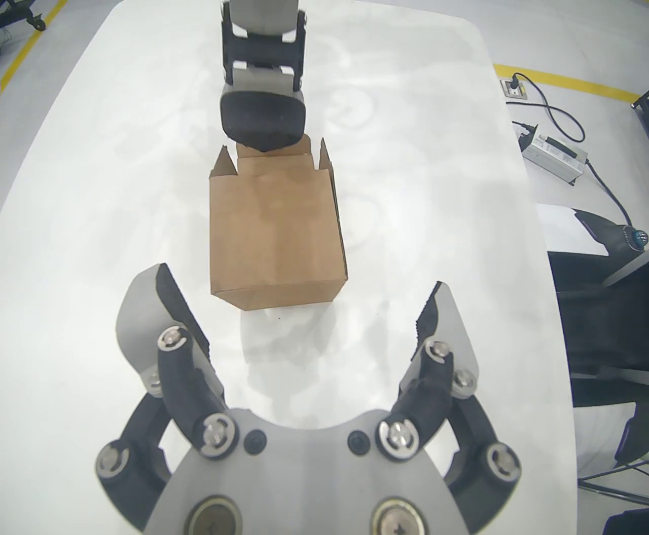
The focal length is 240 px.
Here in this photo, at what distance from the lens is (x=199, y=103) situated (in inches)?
11.11

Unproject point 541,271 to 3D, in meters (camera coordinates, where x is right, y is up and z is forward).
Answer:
(0.239, 0.000, 0.238)

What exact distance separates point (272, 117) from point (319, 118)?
139 millimetres

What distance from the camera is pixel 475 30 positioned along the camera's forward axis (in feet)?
1.153

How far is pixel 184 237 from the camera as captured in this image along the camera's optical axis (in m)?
0.235

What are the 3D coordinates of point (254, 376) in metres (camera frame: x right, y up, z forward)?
(-0.046, -0.088, 0.201)

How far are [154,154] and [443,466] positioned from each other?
1.336 feet

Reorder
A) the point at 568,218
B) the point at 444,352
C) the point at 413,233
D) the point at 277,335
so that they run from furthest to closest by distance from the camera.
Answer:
the point at 568,218 > the point at 413,233 > the point at 277,335 > the point at 444,352

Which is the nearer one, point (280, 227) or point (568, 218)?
point (280, 227)

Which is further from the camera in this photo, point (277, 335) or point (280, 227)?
point (277, 335)

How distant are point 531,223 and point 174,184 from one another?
388 millimetres

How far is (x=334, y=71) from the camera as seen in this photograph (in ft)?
1.003

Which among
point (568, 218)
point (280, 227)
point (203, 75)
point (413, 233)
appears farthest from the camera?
point (568, 218)

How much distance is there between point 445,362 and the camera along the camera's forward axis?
0.257 ft

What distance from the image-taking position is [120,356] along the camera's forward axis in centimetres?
20.1

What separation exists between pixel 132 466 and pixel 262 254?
111mm

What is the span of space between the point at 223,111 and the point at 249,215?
79 mm

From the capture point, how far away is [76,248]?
8.93 inches

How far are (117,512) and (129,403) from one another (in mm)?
83

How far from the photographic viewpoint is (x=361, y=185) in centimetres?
25.9

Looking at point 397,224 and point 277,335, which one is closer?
point 277,335

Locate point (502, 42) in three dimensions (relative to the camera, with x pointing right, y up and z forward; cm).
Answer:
(108.3, 129.0, 121.9)

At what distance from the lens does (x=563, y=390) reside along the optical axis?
20.4cm
